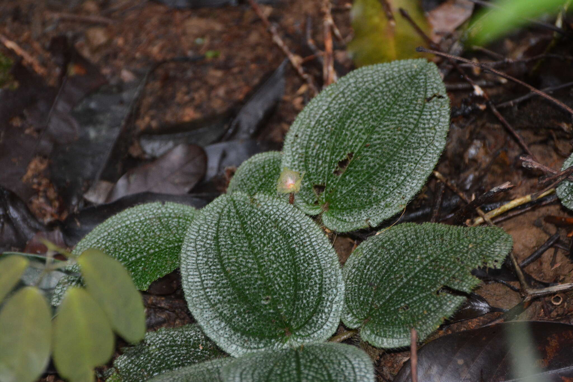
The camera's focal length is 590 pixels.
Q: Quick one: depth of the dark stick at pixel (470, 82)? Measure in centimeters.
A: Close to 27.3cm.
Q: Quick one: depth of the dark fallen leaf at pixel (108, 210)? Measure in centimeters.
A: Close to 28.4cm.
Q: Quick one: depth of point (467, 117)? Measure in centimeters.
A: Close to 28.9cm.
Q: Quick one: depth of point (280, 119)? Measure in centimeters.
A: Close to 32.2cm.
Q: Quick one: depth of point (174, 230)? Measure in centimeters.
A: Close to 24.8cm.
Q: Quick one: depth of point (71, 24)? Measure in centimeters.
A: Close to 37.2cm.
